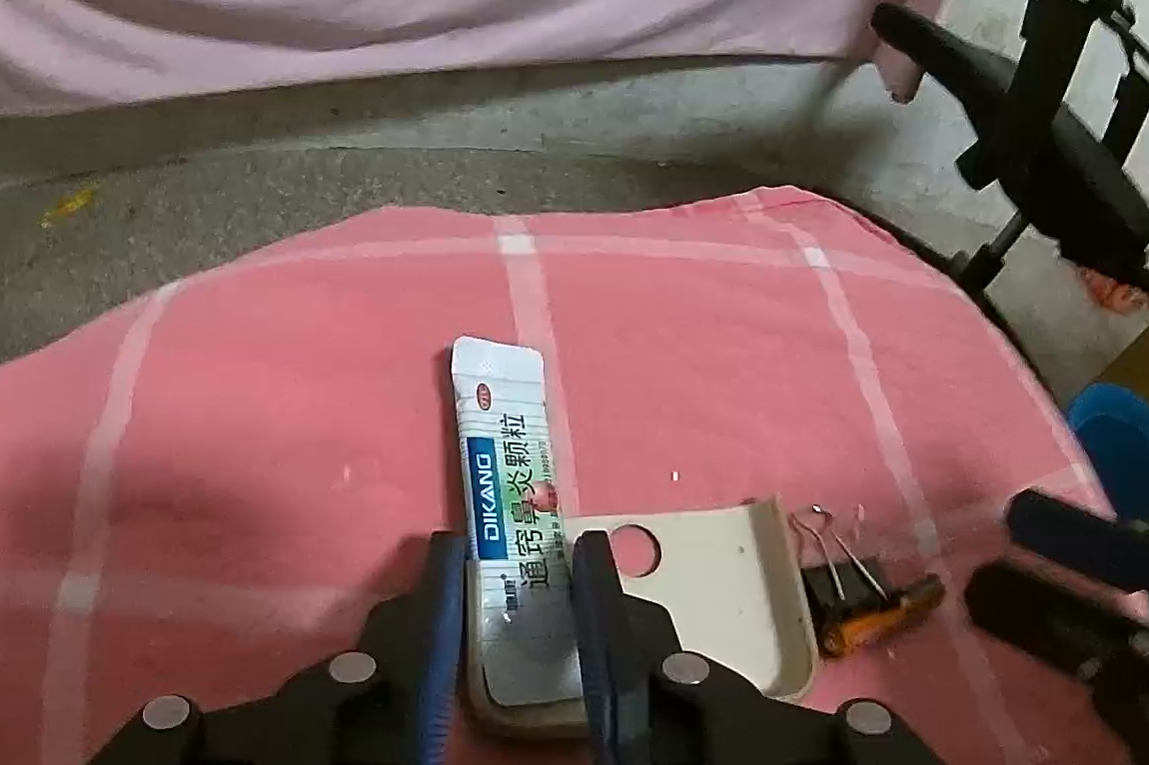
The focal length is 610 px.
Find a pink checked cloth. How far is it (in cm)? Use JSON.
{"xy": [184, 498], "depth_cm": 10.9}
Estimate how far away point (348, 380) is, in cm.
13.3
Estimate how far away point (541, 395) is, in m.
0.137
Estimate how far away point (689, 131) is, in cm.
100.1
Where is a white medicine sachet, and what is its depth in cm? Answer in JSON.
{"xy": [500, 390], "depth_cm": 13.4}
